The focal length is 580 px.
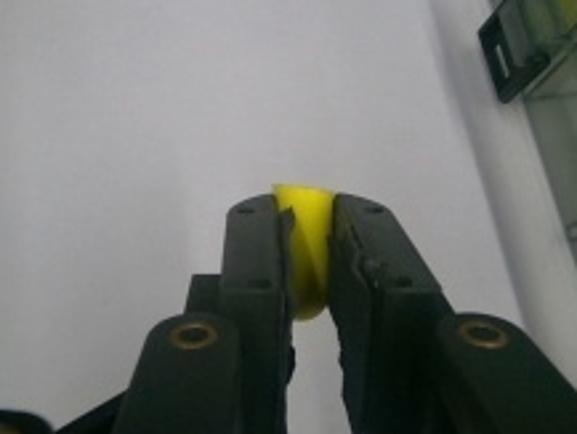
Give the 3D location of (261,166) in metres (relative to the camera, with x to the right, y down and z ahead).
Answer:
(-0.009, -0.016, 0.179)

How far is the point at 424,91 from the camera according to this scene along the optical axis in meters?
0.193

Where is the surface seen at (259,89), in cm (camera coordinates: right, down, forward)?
(-1.0, -4.2, 18.7)

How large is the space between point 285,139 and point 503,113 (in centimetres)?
7.3

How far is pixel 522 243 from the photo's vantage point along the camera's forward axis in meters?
0.180

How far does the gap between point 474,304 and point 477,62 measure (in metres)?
0.083

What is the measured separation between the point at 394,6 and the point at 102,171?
0.115 metres

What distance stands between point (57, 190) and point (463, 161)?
127 mm

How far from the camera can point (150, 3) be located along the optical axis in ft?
0.634

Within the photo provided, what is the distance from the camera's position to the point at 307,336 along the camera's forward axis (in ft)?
0.542

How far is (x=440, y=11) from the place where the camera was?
0.668 ft

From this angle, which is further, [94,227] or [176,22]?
[176,22]

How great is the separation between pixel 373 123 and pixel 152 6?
0.084 m

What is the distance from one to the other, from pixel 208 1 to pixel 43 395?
135mm

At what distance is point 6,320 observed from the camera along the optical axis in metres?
0.158

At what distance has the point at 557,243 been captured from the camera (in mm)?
181

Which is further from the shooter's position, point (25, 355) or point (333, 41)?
point (333, 41)

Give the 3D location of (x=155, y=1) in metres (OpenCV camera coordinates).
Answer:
(-0.046, -0.074, 0.194)

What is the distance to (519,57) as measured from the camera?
0.566 ft

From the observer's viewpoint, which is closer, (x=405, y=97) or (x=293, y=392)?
(x=293, y=392)

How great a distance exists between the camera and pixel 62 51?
184 mm
